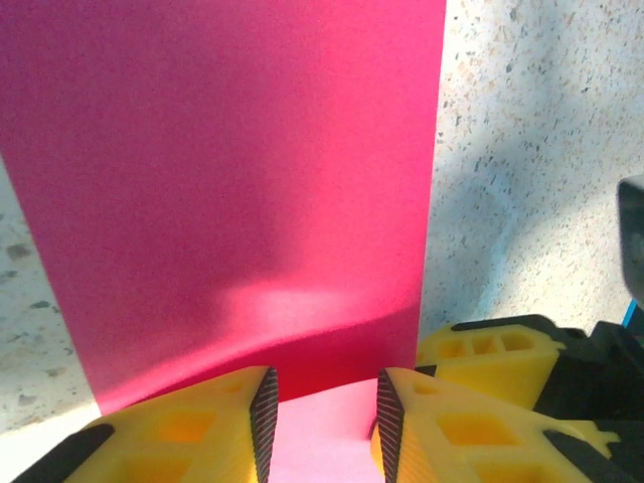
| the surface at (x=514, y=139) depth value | 16.3 cm. |
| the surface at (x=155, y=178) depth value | 7.9 cm. |
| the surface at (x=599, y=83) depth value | 19.5 cm. |
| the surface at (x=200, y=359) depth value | 9.9 cm. |
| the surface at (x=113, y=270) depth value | 8.1 cm. |
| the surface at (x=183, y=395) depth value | 7.2 cm. |
